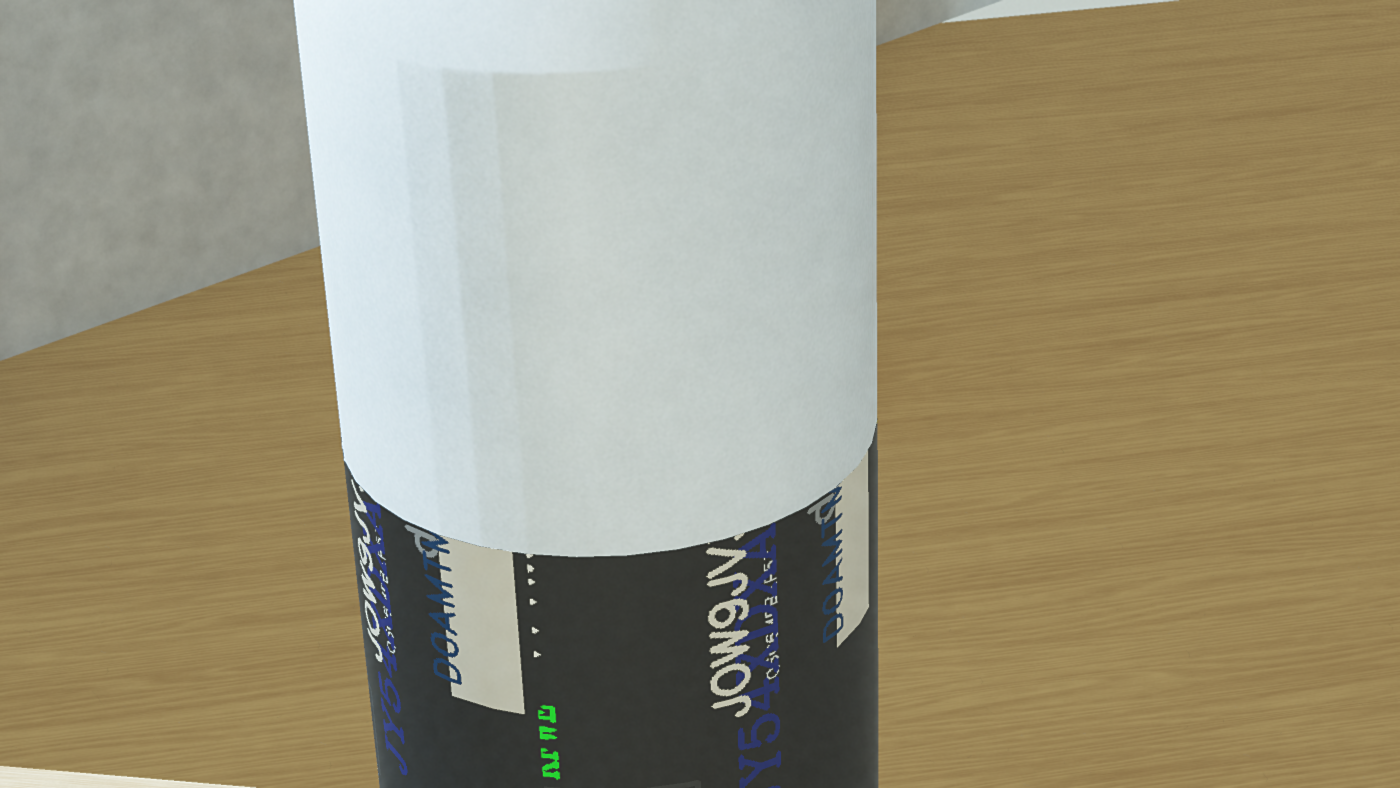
Judging by eye, the point at [641, 593] is 0.40 m from the camera.
Judging by eye, the point at [351, 613] is 3.33 m from the camera.
Judging by eye, the point at [476, 51] is 0.37 m from the camera.
Judging by eye, the point at [883, 183] is 4.46 m from the camera.
